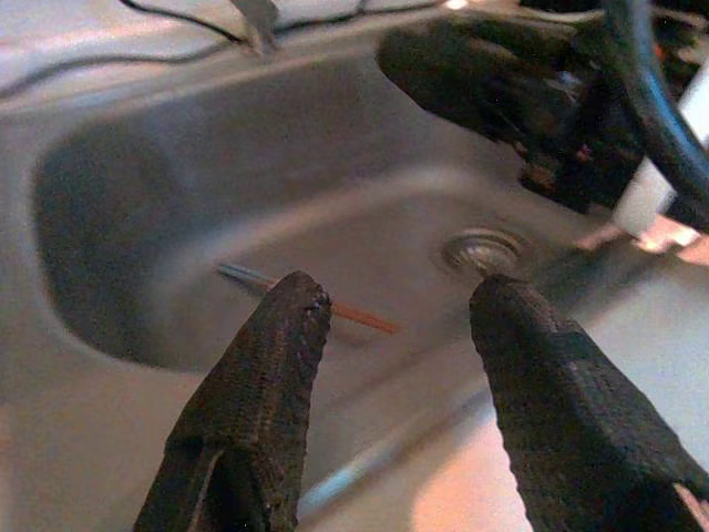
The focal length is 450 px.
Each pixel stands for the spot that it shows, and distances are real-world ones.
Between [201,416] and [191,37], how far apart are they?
48.0cm

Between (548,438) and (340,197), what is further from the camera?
(340,197)

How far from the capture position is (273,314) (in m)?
0.08

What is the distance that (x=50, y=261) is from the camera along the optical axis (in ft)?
0.69

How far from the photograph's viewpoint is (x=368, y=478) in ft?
0.36

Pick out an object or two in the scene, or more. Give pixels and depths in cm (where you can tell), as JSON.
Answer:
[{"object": "thin chopstick", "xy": [363, 318]}, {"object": "drain", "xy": [481, 251], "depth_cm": 49.4}]

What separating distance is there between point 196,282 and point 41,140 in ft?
0.58

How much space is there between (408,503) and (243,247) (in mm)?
404

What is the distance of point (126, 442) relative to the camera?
0.12 meters

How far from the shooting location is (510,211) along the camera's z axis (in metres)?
0.52

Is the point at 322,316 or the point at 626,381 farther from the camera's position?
the point at 322,316

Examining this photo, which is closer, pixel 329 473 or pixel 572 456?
pixel 572 456

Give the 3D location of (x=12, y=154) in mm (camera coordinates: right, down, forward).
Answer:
(-238, -77, 302)

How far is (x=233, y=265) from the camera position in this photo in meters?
0.47

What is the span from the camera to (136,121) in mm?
373

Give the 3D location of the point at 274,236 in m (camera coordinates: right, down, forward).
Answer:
(-0.094, -0.034, 0.494)

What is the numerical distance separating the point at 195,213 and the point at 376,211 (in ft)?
0.69

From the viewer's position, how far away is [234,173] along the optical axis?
1.482ft
